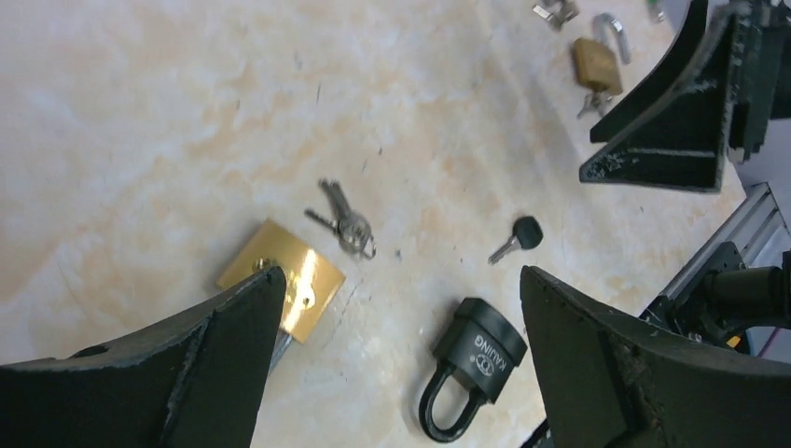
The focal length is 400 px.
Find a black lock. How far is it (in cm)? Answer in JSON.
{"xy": [481, 347], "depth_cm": 25.8}
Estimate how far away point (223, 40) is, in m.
0.242
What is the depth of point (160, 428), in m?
0.073
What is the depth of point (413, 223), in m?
0.284
